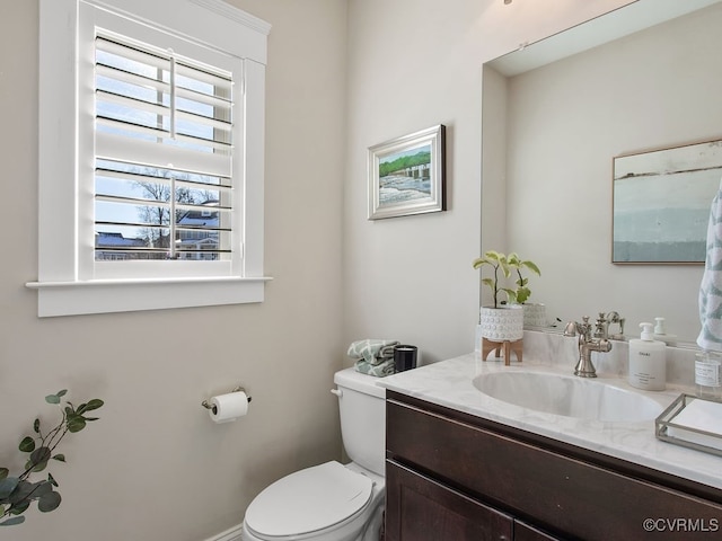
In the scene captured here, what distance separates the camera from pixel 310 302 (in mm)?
1870

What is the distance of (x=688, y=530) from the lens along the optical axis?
618mm

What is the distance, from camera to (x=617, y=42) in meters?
1.17

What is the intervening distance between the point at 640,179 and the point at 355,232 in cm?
113

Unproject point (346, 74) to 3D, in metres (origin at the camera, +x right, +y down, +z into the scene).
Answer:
(-0.07, -0.96, 1.98)

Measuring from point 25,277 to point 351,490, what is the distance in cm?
122

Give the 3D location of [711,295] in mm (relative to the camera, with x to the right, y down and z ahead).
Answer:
(765, 55, 879)

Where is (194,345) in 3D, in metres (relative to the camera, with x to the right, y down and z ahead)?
(-0.62, 0.28, 1.51)

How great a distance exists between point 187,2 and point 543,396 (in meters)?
1.78

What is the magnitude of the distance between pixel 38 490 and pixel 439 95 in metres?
1.77

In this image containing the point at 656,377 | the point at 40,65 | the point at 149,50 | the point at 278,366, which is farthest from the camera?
the point at 278,366

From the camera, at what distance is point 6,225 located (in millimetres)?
1157

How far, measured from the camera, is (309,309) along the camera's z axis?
1863mm

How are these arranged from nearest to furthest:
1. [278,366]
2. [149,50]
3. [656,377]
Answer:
1. [656,377]
2. [149,50]
3. [278,366]

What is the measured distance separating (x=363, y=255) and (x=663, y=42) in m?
1.26

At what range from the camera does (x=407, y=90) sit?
1682 millimetres

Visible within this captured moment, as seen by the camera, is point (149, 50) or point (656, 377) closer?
point (656, 377)

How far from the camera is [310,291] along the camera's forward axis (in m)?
1.87

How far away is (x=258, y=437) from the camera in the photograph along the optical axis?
1678mm

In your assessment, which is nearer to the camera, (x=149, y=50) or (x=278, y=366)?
(x=149, y=50)

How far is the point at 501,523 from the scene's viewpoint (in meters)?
0.83

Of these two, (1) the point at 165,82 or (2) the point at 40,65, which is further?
(1) the point at 165,82

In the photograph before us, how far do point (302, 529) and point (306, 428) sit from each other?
2.15 feet
